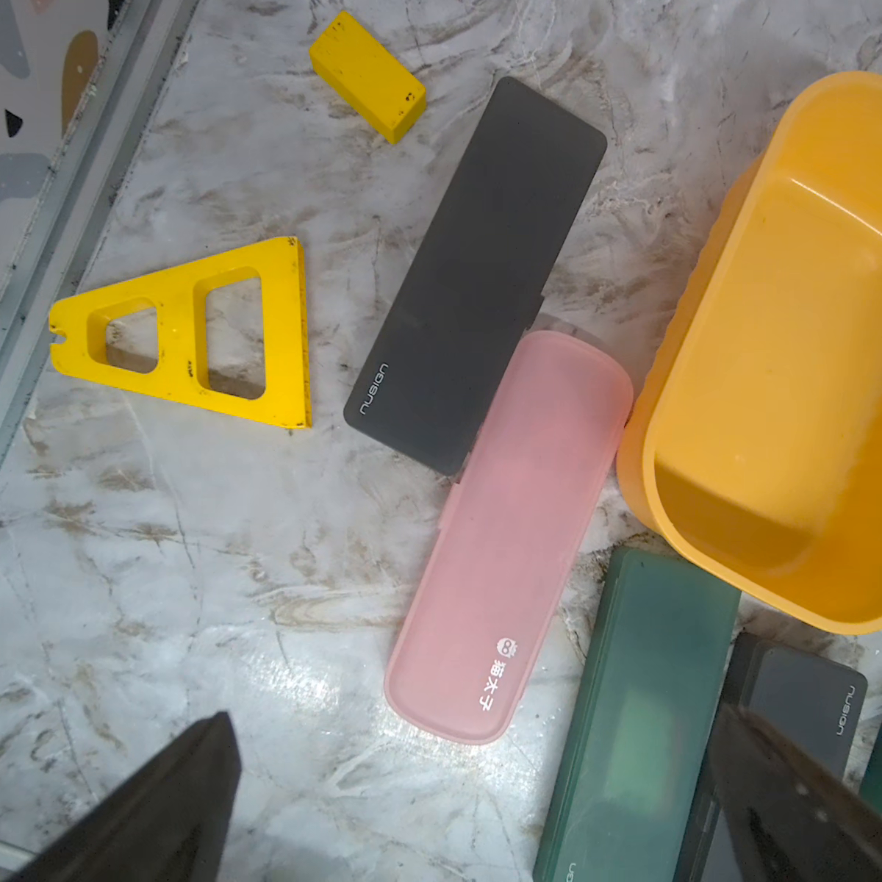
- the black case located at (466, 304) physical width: 70 millimetres.
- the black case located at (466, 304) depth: 262 millimetres.
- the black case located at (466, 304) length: 195 millimetres.
